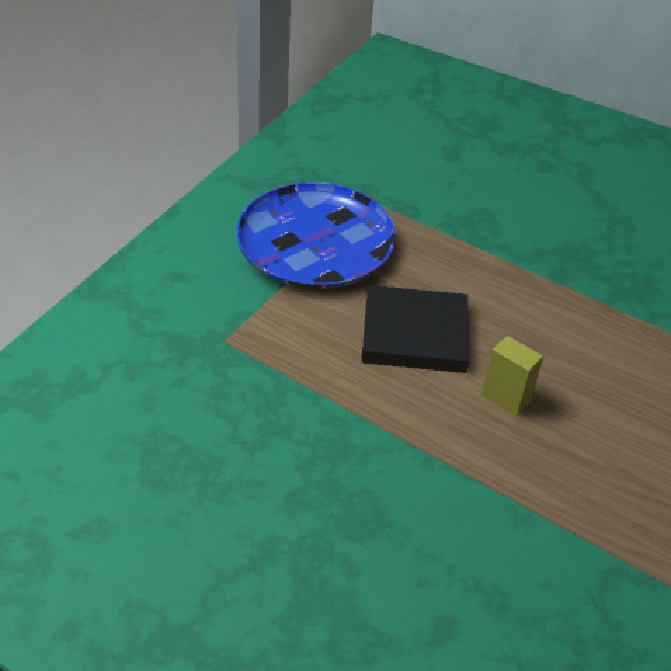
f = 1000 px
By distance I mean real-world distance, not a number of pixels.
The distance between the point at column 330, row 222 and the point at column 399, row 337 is 22.7 centimetres.
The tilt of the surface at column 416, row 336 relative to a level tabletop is 0 degrees.
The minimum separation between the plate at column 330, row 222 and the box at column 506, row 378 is 19.6 centimetres.
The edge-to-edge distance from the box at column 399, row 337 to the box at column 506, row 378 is 2.9 centimetres.
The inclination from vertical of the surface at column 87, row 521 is 90 degrees.
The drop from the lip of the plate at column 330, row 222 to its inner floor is 1.9 centimetres.
